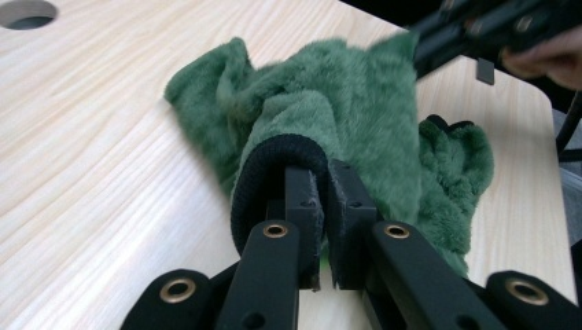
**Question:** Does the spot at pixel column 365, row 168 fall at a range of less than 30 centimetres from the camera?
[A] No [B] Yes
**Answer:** B

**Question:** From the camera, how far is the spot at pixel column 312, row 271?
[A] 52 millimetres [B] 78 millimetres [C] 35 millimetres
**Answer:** B

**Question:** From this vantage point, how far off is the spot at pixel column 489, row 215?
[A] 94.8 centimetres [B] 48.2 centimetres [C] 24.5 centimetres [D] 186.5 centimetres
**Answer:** C

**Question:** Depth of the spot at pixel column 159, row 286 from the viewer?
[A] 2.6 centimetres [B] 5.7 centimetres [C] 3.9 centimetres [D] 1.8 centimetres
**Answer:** B

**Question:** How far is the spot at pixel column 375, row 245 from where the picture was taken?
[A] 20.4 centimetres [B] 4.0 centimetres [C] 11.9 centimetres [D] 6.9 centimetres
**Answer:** D

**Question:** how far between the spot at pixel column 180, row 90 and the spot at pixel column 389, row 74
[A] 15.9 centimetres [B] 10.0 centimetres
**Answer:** A

